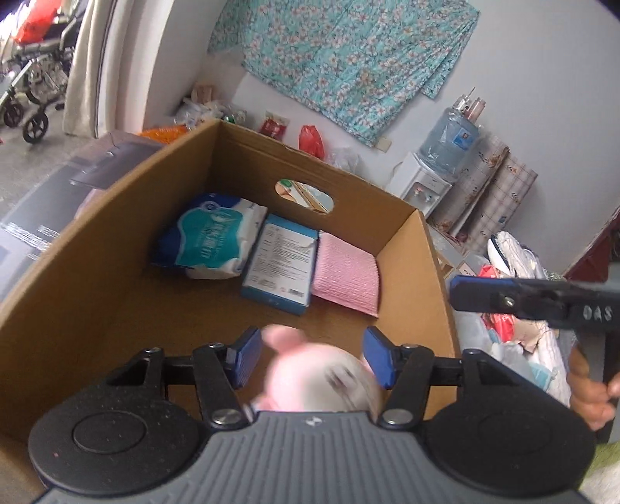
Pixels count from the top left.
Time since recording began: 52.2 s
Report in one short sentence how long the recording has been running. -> The recording has been running for 52.2 seconds.
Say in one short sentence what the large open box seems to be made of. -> It seems to be made of brown cardboard.
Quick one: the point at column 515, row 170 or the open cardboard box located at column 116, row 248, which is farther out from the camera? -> point at column 515, row 170
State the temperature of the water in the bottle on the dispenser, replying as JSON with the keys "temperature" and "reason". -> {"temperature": null, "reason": "The photo can't show how warm or cold the water is, so I can't tell."}
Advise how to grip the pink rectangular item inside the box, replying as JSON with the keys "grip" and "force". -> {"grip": "close the fingers across its narrower sides", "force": "gentle, as it may be soft"}
